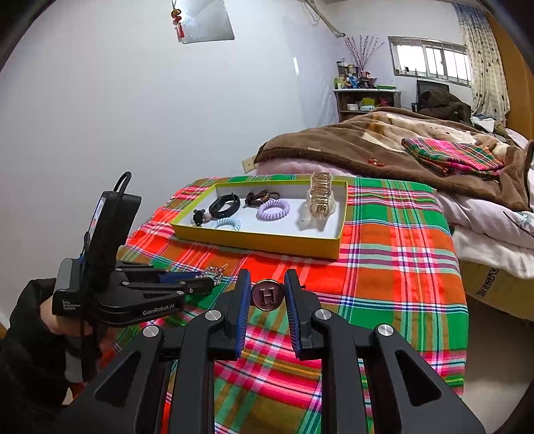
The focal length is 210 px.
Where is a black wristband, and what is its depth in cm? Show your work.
Position in the image: (221, 201)
Edge pixels: (210, 214), (239, 199)
Span in pixels = sqrt((239 - 210)**2 + (214 - 199)**2) = 33 px
Real span ~ 6.1 cm
Distance from the camera = focal length * real span / span in pixels = 210 * 6.1 / 33 = 38.8 cm
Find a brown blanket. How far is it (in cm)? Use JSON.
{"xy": [371, 136], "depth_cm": 64.8}
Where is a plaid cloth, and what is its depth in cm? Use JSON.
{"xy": [395, 273], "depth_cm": 19.3}
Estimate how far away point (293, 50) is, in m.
1.32
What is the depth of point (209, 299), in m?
0.23
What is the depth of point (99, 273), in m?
0.11
